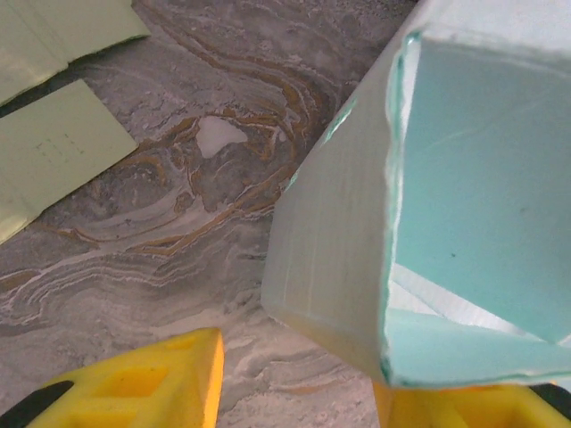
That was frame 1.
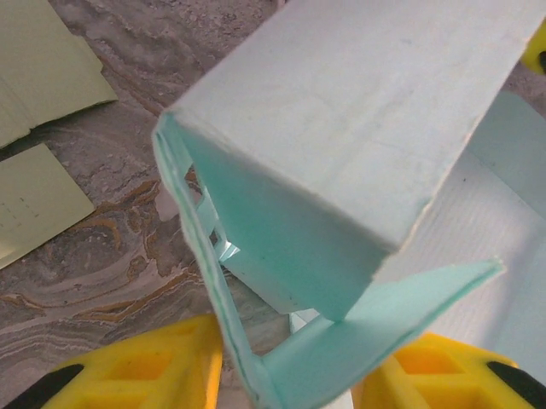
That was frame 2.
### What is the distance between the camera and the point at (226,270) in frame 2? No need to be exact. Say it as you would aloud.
Fifteen centimetres

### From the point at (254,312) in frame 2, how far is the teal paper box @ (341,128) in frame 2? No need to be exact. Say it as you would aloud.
Eleven centimetres

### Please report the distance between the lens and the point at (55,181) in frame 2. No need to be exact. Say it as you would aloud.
Thirteen centimetres

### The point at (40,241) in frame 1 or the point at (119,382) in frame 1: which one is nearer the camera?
The point at (119,382) in frame 1

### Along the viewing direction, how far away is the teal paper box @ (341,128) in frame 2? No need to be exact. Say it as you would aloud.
Six centimetres

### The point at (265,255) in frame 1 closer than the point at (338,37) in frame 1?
Yep

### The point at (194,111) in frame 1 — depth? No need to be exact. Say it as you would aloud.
Fifteen centimetres

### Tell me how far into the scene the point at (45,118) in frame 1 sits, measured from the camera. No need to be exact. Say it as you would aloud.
Thirteen centimetres

